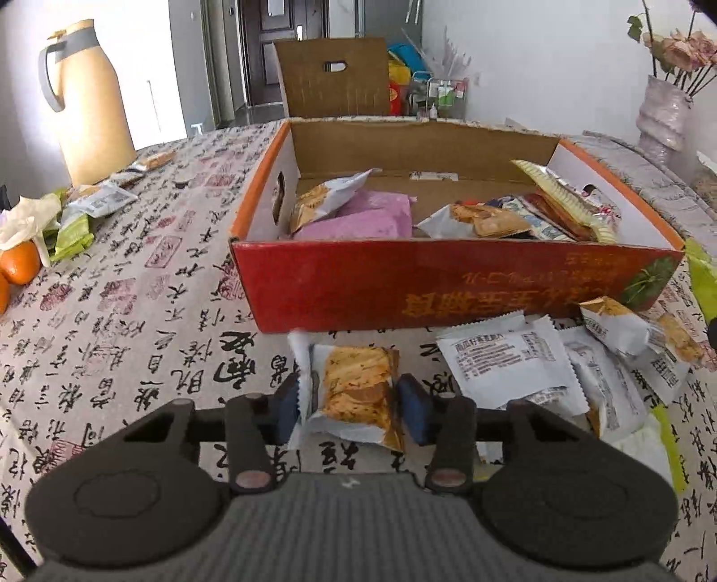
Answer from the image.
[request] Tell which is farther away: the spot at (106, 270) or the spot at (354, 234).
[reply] the spot at (106, 270)
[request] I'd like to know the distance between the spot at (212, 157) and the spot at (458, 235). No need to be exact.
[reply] 39 centimeters
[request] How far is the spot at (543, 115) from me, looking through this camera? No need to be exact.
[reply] 104 centimeters
